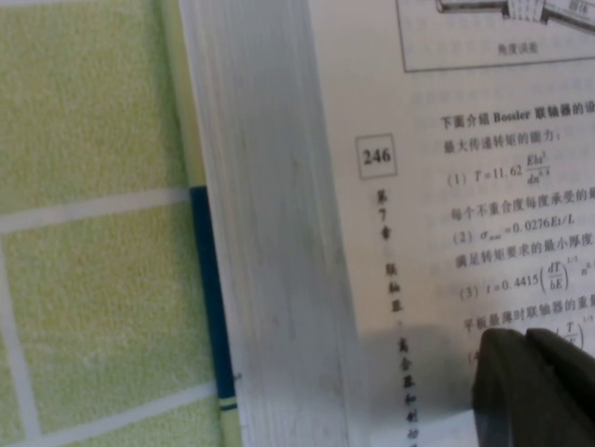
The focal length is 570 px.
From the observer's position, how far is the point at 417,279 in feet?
0.405

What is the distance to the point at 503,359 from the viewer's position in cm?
9.7

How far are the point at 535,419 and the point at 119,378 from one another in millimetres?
79

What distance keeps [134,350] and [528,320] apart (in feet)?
0.289

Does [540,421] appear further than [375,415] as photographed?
No

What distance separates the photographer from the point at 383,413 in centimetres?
12.3

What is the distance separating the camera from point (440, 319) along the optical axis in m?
0.125

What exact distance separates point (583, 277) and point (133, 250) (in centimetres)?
10.4

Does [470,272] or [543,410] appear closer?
[543,410]

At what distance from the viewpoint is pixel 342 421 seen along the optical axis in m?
0.123

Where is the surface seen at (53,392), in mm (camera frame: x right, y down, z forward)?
(-48, 33, 112)

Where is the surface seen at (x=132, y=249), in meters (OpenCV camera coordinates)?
(-0.035, 0.006, 0.119)

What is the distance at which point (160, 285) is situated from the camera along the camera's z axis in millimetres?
121

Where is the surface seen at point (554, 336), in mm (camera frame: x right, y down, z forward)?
(48, 21, 108)

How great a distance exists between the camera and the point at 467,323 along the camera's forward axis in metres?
0.126

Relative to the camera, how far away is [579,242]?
0.445ft

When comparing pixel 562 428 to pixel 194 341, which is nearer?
pixel 562 428

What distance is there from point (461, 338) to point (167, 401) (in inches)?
2.55

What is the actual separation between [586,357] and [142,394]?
3.33 inches

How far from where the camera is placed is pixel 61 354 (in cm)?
11.3

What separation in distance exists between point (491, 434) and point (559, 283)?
49 mm
